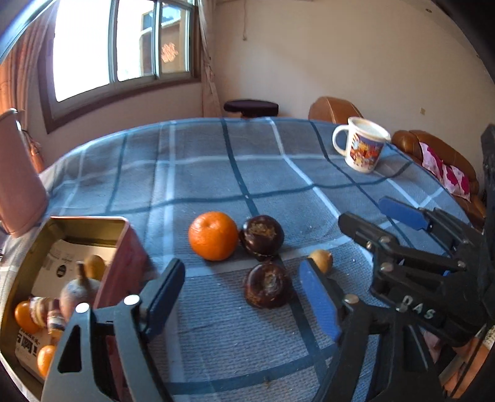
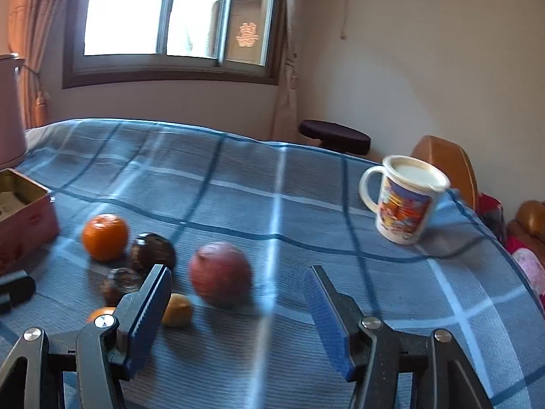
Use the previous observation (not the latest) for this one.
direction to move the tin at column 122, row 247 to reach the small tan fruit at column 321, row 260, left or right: right
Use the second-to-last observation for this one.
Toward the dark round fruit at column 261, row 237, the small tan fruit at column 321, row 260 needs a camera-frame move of 5.3 cm left, 2.0 cm up and 1.6 cm forward.
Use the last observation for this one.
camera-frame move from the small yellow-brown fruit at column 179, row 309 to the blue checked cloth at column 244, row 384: 4.4 cm right, 4.2 cm down and 3.0 cm back
